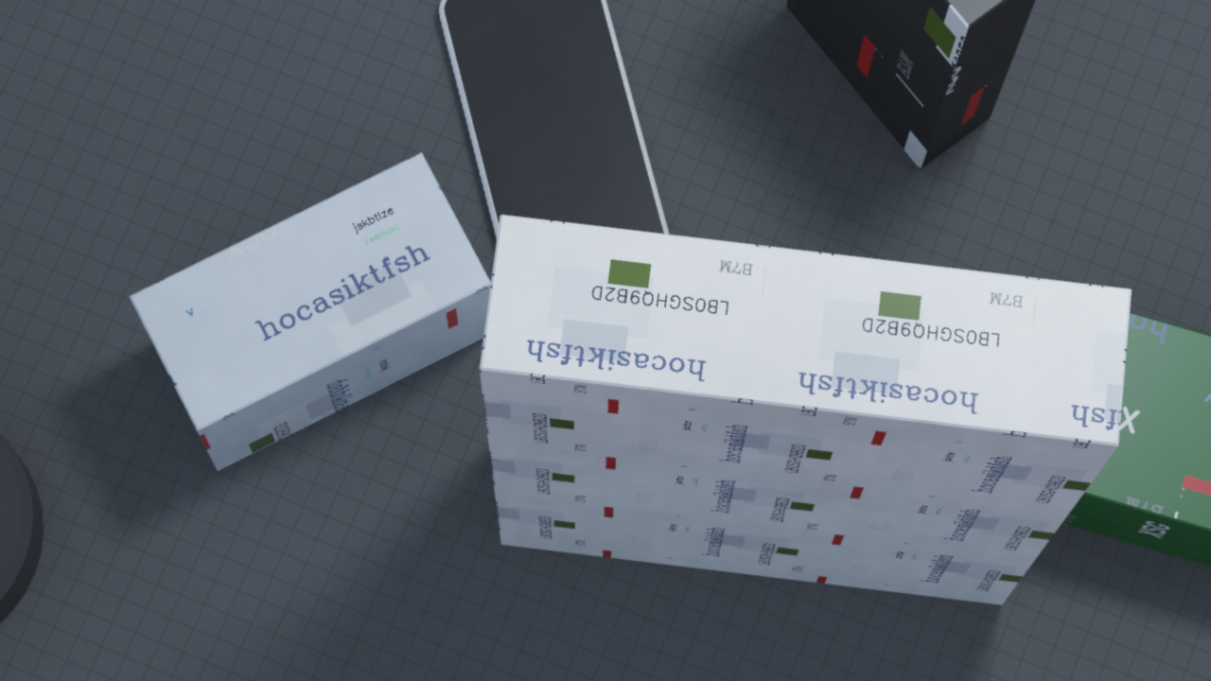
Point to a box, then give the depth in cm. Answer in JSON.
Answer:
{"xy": [318, 311], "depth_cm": 128.2}

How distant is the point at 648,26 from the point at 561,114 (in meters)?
0.06

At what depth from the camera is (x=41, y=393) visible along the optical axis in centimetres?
135.1

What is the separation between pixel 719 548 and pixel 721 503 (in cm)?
8.6

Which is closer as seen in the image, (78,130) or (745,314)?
(745,314)

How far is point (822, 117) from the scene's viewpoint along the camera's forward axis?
1.38m

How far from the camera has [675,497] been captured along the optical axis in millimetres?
1204

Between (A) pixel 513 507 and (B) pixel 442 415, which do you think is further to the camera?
(B) pixel 442 415

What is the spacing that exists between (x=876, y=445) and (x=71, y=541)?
1.317 ft

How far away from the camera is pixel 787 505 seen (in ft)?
3.91

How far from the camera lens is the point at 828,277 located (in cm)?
105.5

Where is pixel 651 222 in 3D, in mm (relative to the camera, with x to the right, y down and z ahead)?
(19, -49, 1363)

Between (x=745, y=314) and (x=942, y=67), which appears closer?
(x=745, y=314)

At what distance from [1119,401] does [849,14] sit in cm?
32.4

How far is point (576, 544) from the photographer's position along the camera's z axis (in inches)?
51.80

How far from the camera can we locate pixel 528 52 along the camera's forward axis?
4.531 feet

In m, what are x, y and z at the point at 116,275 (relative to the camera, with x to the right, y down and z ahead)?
(-0.204, -0.027, 1.364)

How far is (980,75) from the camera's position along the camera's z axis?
1.29m
